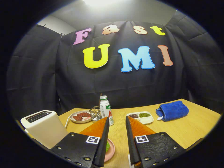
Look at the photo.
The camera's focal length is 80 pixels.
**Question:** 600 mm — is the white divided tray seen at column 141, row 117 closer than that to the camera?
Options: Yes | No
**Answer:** Yes

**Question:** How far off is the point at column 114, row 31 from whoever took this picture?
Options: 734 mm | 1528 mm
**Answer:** 734 mm

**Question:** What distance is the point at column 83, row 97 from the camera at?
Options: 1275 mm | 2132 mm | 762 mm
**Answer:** 762 mm

